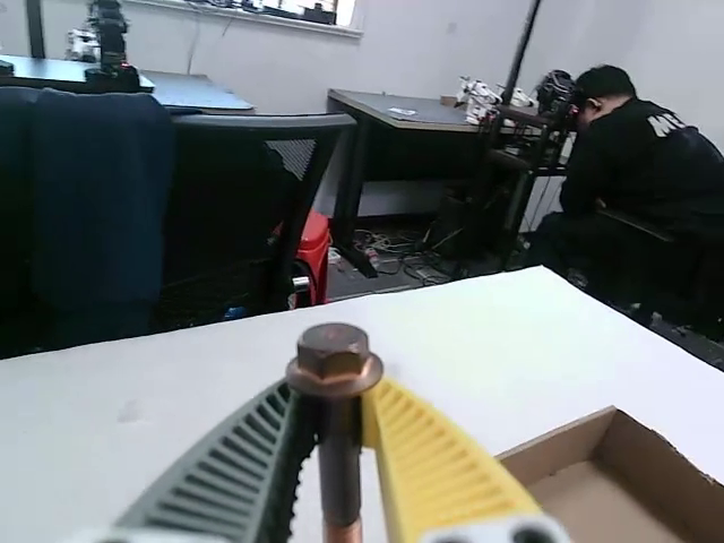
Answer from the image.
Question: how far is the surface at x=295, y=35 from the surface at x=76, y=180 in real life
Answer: about 195.9 cm

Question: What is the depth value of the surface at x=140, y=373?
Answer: about 50.3 cm

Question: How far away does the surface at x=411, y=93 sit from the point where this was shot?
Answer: about 264.9 cm

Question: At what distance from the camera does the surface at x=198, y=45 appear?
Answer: about 212.6 cm

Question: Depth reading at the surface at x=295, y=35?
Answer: about 228.1 cm

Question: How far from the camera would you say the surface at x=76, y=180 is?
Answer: about 57.3 cm

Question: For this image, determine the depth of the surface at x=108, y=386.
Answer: about 48.5 cm

